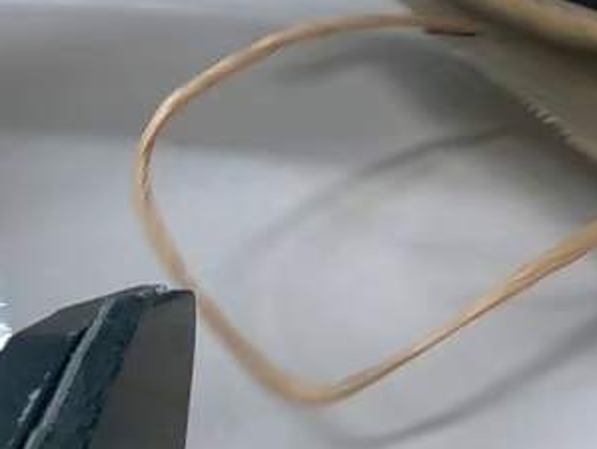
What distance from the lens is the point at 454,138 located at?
0.691 ft

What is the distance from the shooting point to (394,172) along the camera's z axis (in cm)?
20.5

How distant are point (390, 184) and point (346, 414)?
6.8 cm

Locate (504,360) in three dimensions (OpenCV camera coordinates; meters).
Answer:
(0.042, 0.028, 0.159)

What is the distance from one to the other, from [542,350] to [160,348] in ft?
0.326

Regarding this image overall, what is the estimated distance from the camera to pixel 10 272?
20.2 centimetres

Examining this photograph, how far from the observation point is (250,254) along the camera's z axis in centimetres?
19.1

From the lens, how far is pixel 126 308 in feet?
0.269

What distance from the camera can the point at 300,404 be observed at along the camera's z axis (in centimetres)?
15.8

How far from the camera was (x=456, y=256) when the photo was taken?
18.1 cm

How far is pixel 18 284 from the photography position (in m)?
0.199

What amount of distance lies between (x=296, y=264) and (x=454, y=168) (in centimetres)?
5.0

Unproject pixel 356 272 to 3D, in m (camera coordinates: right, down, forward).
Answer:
(0.014, 0.011, 0.182)

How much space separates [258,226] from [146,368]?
0.118 m

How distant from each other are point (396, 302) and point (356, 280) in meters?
0.011

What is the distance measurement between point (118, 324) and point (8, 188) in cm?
15.9

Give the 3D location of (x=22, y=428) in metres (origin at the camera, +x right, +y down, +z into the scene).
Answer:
(-0.022, 0.016, 0.065)

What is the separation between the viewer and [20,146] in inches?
9.33
